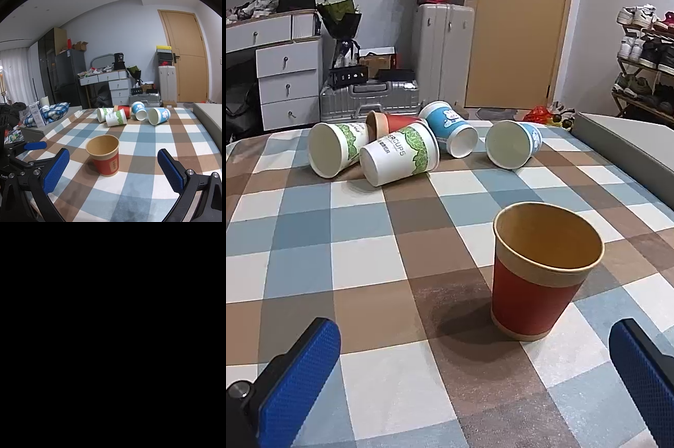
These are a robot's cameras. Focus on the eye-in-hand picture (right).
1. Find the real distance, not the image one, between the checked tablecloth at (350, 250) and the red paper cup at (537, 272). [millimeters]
183mm or so.
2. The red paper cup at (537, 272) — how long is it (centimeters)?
Roughly 9.4cm.
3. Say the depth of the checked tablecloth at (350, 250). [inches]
Its depth is about 10.9in.
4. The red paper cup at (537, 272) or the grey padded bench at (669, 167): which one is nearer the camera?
The red paper cup is nearer.
